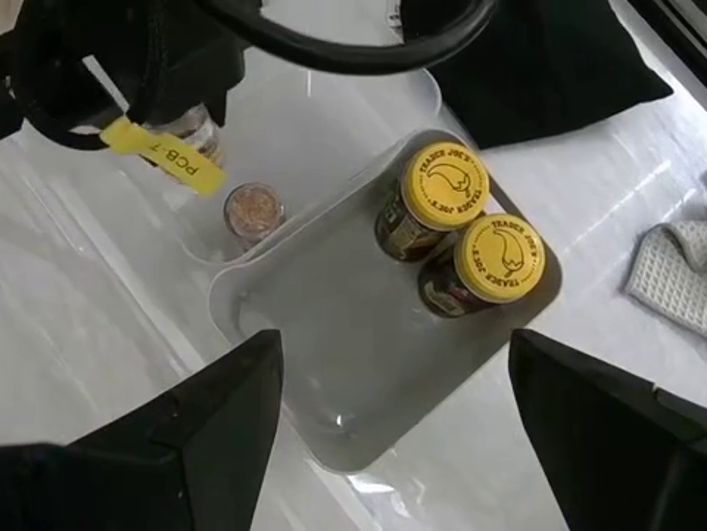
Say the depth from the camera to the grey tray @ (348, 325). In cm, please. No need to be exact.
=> Roughly 36 cm from the viewpoint.
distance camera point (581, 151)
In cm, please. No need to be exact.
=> Estimated at 42 cm.
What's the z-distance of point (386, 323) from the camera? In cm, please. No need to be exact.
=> 36 cm.
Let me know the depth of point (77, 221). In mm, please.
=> That's 350 mm.
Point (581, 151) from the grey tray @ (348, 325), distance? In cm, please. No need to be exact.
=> 26 cm
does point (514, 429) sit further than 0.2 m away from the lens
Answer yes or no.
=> yes
